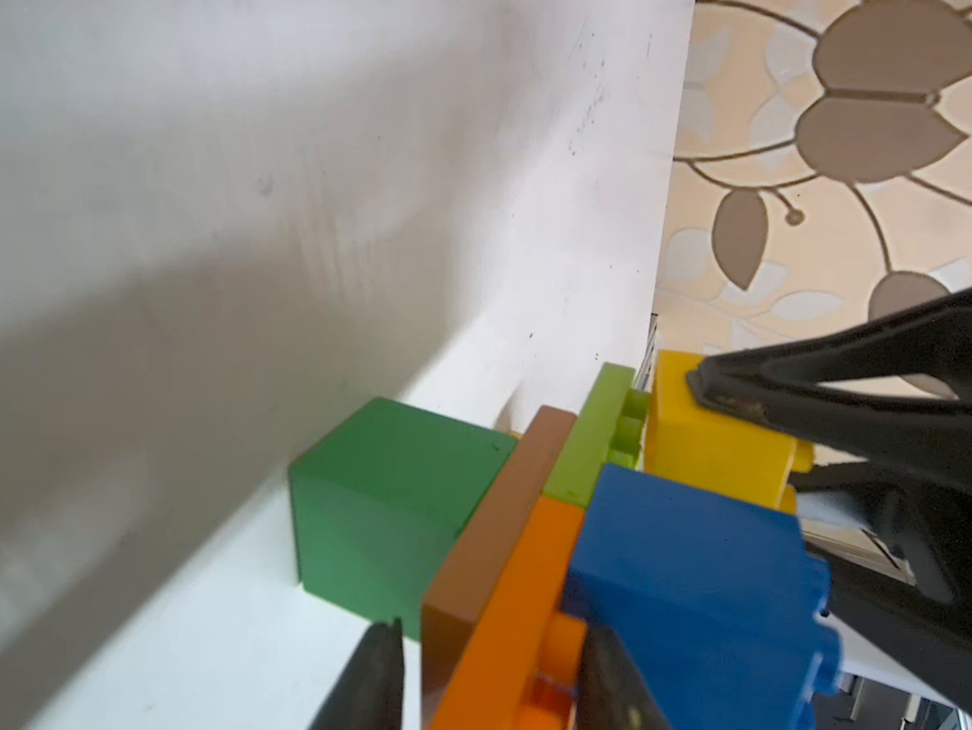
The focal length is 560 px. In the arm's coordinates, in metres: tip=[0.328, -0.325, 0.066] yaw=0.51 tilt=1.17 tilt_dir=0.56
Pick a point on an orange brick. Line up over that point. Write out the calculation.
Orange brick: at (506, 619)
Spot straight below the gripper: (267, 562)
Error right in the picture ≈ -0.005 m (as if seen from straight overhead; perspective puts the point's pixel right of the landing spot)
Error up in the picture ≈ 0.015 m (as if seen from straight overhead; perspective puts the point's pixel below the landing spot)
Picture right, in the arm's axes = (cos(yaw), sin(yaw)) = (cos(0.51), sin(0.51)) = (0.873, 0.488)
Picture up, in the arm's axes = (-sin(yaw), cos(yaw)) = (-0.488, 0.873)
Move = error right · picture right + error up · picture up = -0.005 · (0.873, 0.488) + 0.015 · (-0.488, 0.873) = (-0.012, 0.011) m
Target = tip + move = (0.328, -0.325) + (-0.012, 0.011) = (0.316, -0.314) m
Distance to move = √((-0.012)² + 0.011²) = 0.016 m
Already lined up (within 0.02 m)? 0.016 < 0.02, so yes
